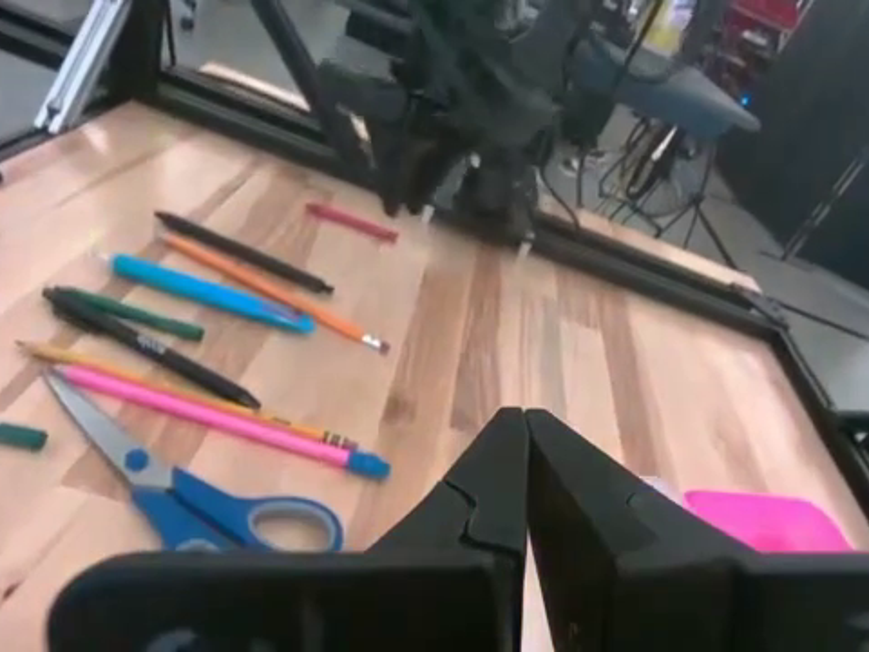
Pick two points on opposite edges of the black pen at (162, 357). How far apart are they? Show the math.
Physical size ≈ 14.3 cm
Edge pixels: (44, 295), (258, 408)
Size in the image = √((258 − 44)² + (408 − 295)²) = 242 px
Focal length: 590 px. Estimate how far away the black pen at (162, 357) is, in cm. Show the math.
Depth = focal length × physical size / size in the image = 590 × 14.3 / 242 = 34.9 cm
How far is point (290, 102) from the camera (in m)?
0.662
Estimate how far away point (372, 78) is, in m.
0.354
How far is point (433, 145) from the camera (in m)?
0.419
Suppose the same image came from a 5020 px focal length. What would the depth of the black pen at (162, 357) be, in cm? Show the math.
Depth = focal length × physical size / size in the image = 5020 × 14.3 / 242 = 296.6 cm
